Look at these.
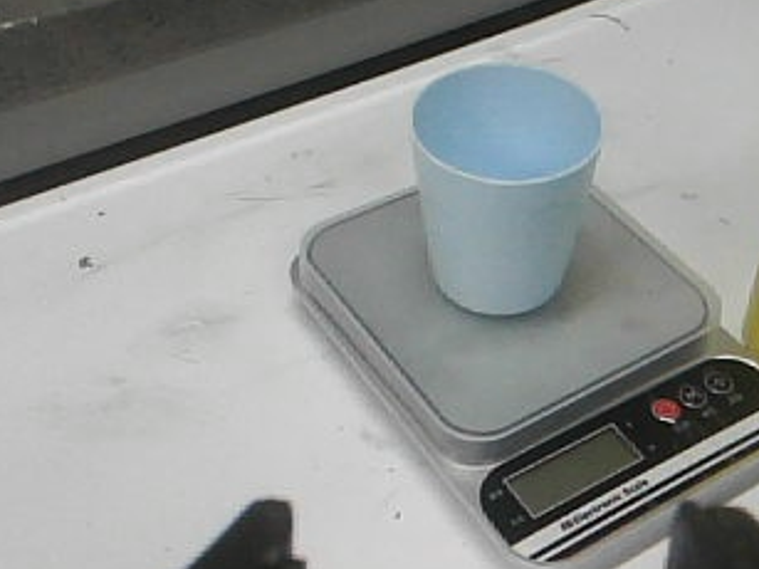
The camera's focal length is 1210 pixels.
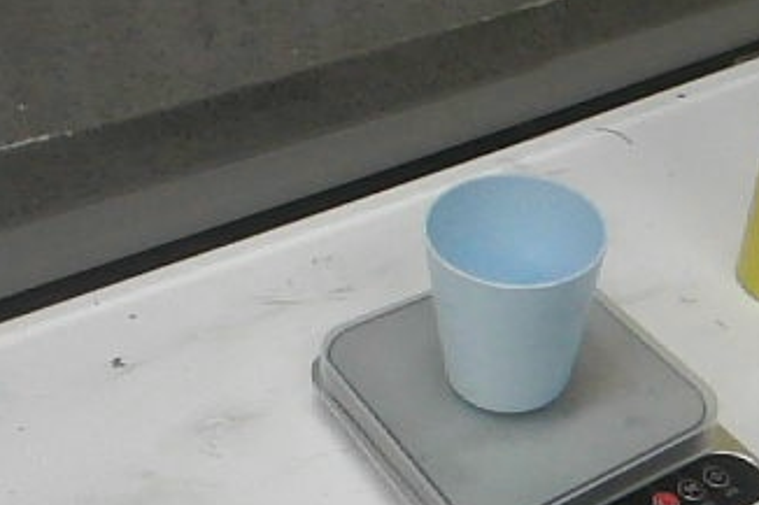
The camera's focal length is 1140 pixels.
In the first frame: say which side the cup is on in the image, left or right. right
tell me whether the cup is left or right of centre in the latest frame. right
